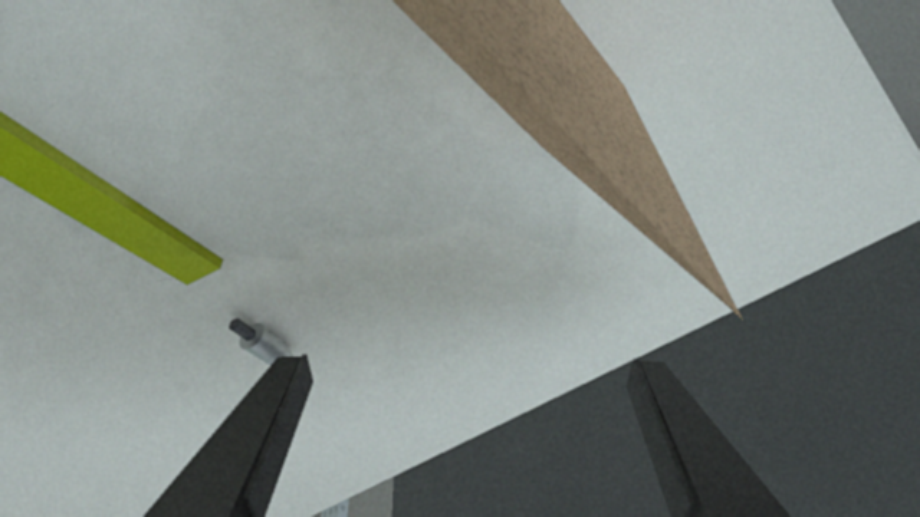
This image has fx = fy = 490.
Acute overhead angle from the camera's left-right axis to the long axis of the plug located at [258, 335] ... 68 degrees
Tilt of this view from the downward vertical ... 49 degrees
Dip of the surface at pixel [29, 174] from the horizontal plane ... 0 degrees
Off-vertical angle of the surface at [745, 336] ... 0 degrees
